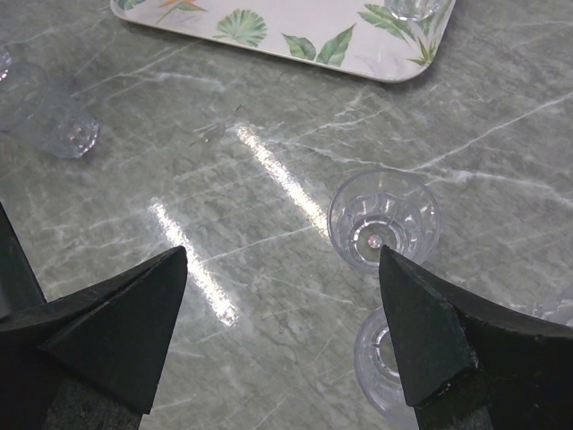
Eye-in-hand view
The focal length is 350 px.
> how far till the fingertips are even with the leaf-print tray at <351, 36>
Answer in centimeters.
approximately 34.7 cm
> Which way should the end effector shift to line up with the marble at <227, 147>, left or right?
left
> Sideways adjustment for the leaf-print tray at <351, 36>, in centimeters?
7.2 cm right
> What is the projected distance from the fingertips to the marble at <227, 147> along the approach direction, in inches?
approximately 9.4 in
